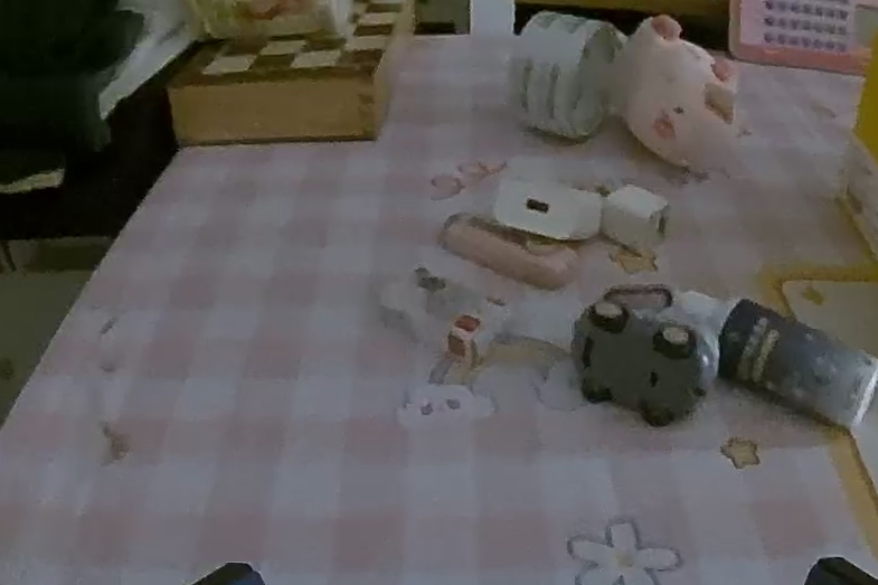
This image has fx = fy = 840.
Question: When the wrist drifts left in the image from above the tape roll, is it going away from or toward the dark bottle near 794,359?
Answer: Away from.

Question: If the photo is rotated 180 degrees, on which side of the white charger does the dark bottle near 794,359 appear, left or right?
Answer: Left.

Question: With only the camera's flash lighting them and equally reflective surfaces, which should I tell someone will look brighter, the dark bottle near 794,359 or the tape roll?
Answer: The dark bottle.

